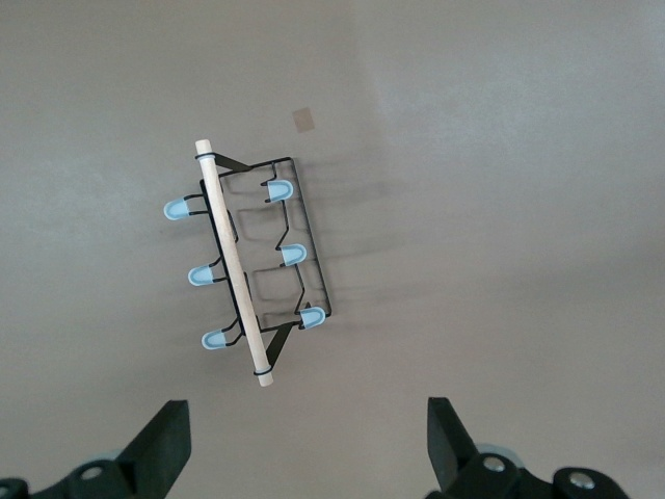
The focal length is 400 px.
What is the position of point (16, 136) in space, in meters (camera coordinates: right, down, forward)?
(-0.441, -0.162, 0.551)

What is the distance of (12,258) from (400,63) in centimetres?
60.7

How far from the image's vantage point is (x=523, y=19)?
51.7 centimetres

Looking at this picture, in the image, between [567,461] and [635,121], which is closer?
[635,121]

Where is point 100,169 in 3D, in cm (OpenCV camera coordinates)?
(-32.7, -11.7, 55.4)

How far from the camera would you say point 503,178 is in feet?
1.783

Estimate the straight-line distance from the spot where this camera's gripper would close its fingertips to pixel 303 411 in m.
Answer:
0.464

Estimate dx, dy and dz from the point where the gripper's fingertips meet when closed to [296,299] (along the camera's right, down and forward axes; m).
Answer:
(-0.045, 0.003, 0.408)

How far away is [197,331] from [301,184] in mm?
259

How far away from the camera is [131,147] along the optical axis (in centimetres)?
54.9

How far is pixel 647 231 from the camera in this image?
548 mm

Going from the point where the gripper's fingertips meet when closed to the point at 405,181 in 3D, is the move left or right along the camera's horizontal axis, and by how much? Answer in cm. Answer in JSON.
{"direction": "right", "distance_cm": 10.5}

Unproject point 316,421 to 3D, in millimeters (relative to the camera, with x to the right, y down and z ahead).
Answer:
(-29, 248, 596)

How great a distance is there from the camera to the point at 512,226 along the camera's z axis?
55.1 cm

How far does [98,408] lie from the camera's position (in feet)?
1.971

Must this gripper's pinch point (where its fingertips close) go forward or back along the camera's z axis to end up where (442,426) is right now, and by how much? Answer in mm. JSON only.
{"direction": "back", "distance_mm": 37}

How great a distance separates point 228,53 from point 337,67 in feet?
0.478

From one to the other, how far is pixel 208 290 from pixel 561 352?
514 mm

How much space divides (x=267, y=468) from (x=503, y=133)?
0.591m

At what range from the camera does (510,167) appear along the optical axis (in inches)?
21.32

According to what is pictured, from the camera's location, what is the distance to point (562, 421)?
1.925 ft

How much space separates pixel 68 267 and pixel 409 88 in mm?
540

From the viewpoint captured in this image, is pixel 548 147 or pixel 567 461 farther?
pixel 567 461

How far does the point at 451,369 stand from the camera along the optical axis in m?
0.580
